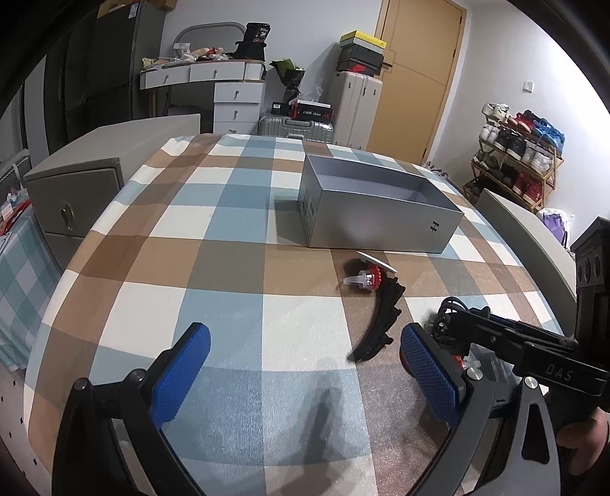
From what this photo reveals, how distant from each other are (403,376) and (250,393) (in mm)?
107

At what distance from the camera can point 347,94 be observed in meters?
1.300

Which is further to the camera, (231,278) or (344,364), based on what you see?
(231,278)

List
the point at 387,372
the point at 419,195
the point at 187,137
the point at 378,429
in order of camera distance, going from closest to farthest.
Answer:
the point at 378,429 → the point at 387,372 → the point at 419,195 → the point at 187,137

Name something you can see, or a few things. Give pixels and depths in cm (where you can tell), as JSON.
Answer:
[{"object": "shoe rack", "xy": [518, 141]}, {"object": "grey cabinet", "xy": [72, 190]}, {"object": "grey panel", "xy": [525, 237]}, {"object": "comb clip", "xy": [381, 324], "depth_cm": 16.8}]

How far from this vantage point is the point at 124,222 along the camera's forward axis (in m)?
0.212

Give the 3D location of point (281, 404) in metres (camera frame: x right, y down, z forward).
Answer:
(-0.014, 0.086, 0.122)

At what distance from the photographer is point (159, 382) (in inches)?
2.36

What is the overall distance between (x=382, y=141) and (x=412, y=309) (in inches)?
91.50

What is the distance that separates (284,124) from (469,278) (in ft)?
4.527

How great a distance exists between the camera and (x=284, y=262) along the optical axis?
0.696 feet

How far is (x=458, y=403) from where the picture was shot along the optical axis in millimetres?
53

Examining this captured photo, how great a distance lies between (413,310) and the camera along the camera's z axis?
0.637 ft

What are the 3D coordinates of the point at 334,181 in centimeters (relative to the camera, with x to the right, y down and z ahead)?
(3.6, -10.1, 28.6)

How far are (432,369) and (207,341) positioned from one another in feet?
0.330

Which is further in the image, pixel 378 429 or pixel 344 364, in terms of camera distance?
pixel 344 364

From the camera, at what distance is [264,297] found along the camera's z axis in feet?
0.589

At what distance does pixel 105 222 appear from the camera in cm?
20.5
